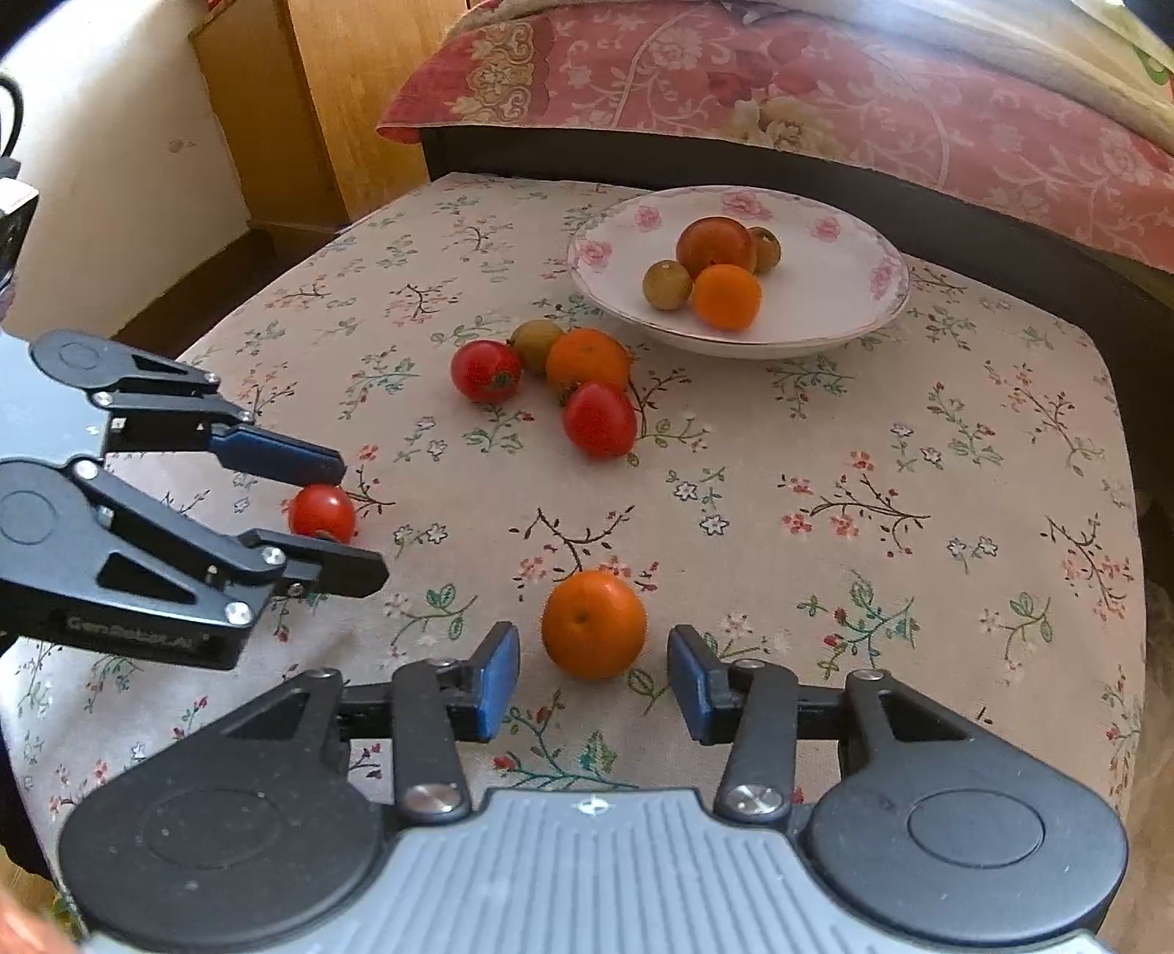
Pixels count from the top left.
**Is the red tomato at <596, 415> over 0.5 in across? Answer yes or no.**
yes

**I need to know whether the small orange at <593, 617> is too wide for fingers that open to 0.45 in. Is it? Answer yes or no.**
yes

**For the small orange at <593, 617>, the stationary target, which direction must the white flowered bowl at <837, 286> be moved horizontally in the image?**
left

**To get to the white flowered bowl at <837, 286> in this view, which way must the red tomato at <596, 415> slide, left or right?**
right

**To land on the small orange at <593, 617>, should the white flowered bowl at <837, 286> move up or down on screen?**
down

